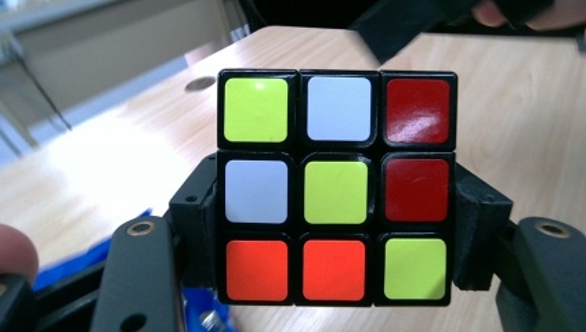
Prompt: For a two-finger grasp, how wide is the puzzle cube located at <336, 187>? Tell me briefly.
Response: The width of the puzzle cube located at <336, 187> is 62 mm.

